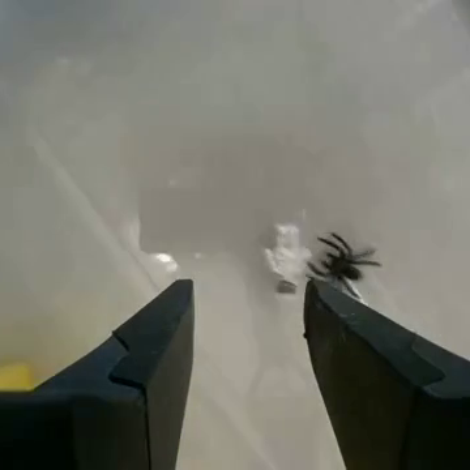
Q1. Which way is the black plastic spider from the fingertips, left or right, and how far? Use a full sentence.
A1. Seen from the wrist camera, the black plastic spider is offset from the fingertips by 47 millimeters to the right.

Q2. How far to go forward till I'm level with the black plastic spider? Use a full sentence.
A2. For the fingertips to be even with the black plastic spider, the arm must advance 87 millimeters.

